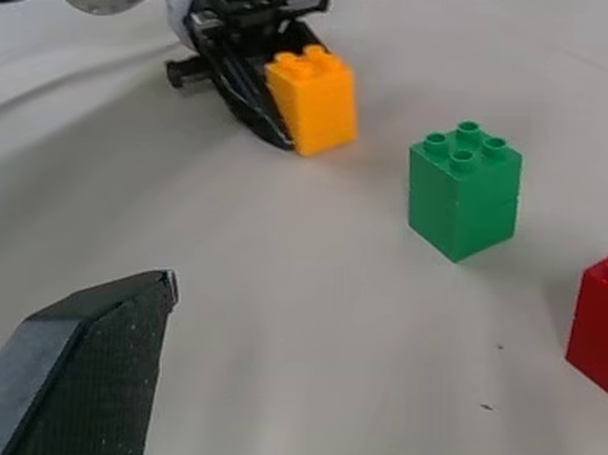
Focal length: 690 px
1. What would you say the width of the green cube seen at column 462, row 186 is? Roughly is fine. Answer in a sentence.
The physical width of the green cube seen at column 462, row 186 comes out to 4 centimetres.
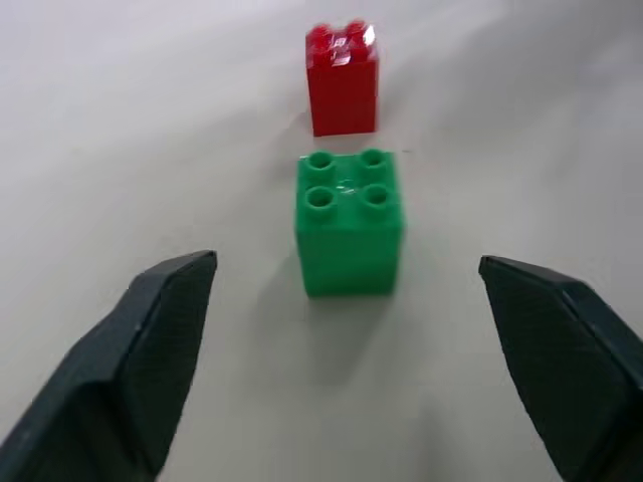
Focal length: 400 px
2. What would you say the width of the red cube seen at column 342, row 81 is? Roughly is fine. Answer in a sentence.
The physical width of the red cube seen at column 342, row 81 comes out to 3 centimetres.
